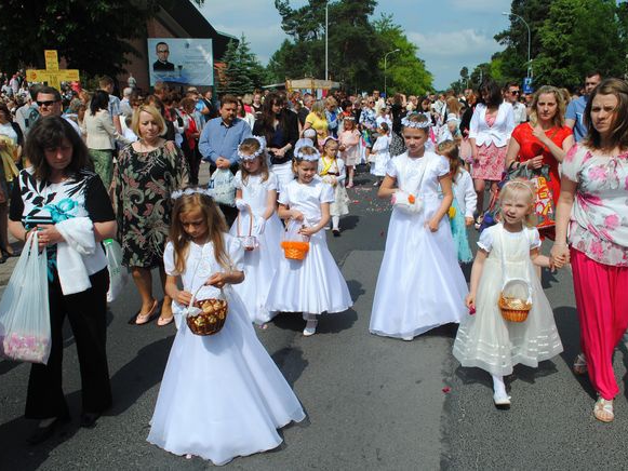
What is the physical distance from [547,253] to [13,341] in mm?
6669

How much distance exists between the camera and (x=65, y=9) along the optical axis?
25.4 m

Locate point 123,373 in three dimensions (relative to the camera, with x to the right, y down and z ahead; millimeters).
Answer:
(-1483, 1074, 4573)

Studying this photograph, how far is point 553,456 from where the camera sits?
330cm

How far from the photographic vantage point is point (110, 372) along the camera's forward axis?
4.59 meters

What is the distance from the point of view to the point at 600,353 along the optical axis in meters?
3.69

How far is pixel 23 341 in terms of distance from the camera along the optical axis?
10.7ft

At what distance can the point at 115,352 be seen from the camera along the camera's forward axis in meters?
4.96

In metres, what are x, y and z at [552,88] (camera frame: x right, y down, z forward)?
(2.21, -1.37, 5.36)

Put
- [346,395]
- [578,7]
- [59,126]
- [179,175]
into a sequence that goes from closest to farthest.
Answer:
[59,126]
[346,395]
[179,175]
[578,7]

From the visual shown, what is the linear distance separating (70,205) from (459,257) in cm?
438

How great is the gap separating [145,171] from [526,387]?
3608 mm

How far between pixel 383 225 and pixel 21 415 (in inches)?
272

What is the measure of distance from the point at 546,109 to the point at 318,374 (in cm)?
328

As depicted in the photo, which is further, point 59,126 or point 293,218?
point 293,218

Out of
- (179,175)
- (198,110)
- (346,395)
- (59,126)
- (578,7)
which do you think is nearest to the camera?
(59,126)

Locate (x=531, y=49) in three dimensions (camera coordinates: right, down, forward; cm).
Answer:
(2968, -2548, 7906)

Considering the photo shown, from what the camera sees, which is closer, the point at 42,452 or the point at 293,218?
the point at 42,452

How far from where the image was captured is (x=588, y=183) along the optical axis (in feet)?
11.9

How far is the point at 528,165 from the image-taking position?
5.75 m

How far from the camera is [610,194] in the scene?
3.58 metres

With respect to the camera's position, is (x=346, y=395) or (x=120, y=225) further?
(x=120, y=225)

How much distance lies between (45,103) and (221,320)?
4877 millimetres
